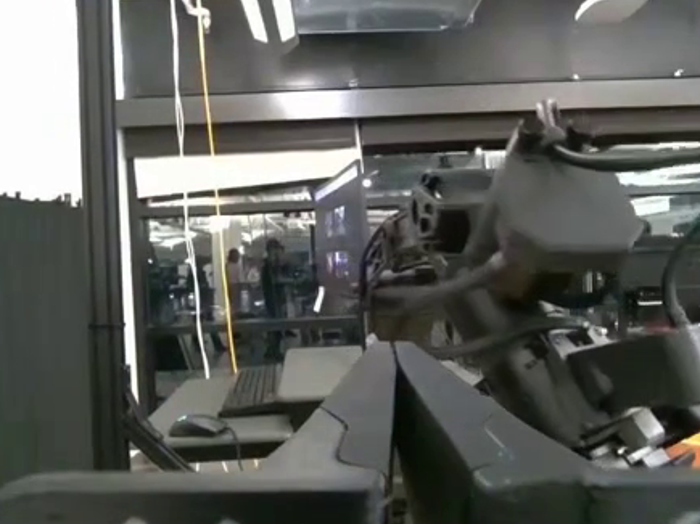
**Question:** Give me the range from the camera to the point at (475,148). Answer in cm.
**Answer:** 402.9

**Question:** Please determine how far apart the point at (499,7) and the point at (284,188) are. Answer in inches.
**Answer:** 83.8

